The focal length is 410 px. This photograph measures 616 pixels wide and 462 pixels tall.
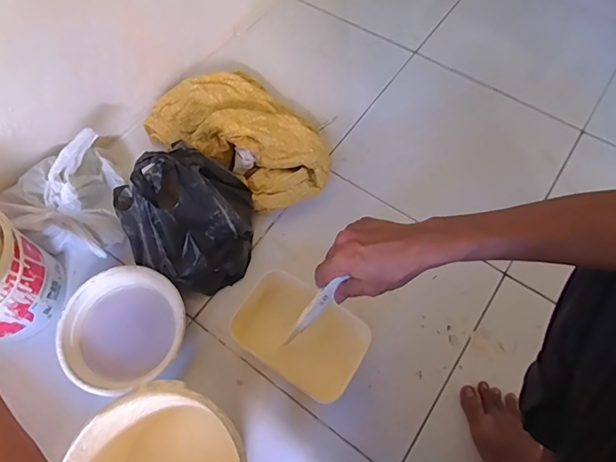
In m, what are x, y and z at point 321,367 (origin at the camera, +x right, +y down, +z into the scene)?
(0.019, 0.208, 0.632)

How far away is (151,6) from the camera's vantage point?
2.487 feet

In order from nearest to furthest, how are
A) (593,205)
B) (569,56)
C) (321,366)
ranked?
1. (593,205)
2. (321,366)
3. (569,56)

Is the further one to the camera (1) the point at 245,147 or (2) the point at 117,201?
(1) the point at 245,147

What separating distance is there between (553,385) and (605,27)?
3.336 ft

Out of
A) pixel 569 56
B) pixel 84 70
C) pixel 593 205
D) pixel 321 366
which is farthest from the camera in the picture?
pixel 569 56

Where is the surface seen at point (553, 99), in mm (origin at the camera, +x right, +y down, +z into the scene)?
(704, -379, 1255)

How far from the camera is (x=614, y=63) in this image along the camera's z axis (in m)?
1.076

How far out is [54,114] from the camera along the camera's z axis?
2.319 feet

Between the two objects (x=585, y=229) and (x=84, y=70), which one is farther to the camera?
(x=84, y=70)

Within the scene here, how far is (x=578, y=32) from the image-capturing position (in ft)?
3.717

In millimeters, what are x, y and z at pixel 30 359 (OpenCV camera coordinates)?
(-476, 221, 667)

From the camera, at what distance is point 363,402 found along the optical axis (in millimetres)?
669

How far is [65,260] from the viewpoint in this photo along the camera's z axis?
2.427 feet

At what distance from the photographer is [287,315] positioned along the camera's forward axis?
69.0cm

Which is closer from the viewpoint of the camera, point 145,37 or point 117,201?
point 117,201

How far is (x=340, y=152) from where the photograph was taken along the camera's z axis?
0.858 meters

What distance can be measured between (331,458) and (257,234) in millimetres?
402

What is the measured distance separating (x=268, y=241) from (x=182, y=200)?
0.224 meters

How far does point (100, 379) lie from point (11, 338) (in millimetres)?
187

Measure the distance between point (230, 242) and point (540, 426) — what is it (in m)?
0.488

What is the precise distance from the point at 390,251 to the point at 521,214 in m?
0.125

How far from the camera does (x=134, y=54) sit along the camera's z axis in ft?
2.557
